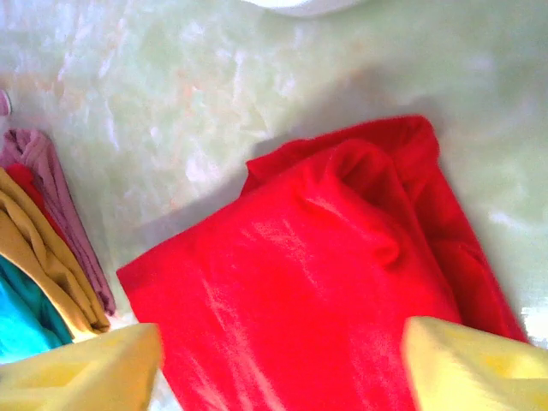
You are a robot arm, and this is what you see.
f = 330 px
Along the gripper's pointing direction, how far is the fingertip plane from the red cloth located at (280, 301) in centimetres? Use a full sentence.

The approach-axis offset between the TCP and the red cloth located at (280, 301) is 6.5 centimeters.

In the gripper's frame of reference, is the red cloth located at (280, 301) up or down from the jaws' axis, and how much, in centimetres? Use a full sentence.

The up/down move of the end effector in its own frame that lines it up with the red cloth located at (280, 301) is 4.4 centimeters down.

